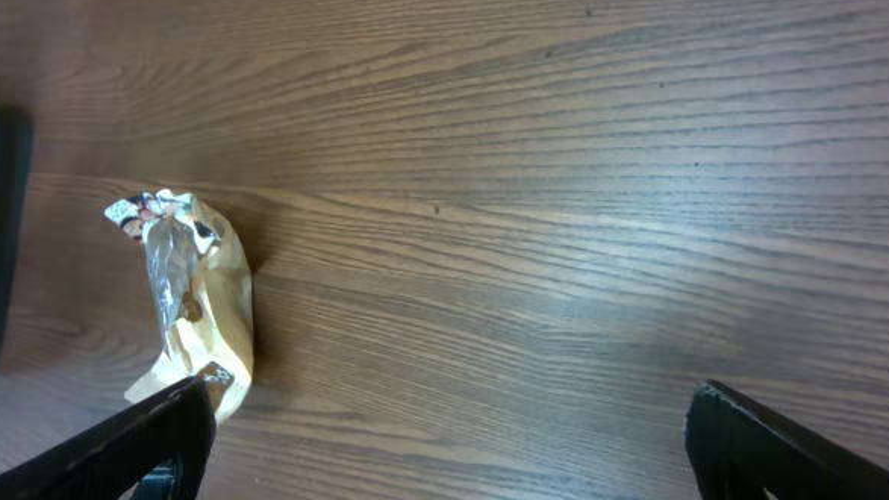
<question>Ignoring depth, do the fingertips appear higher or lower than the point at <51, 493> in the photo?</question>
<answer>higher</answer>
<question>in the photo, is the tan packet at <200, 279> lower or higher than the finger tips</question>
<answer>higher</answer>
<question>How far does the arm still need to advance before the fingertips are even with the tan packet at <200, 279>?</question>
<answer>24.5 centimeters</answer>
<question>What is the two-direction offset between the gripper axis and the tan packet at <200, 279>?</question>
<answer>left by 18.7 centimeters, down by 12.0 centimeters</answer>
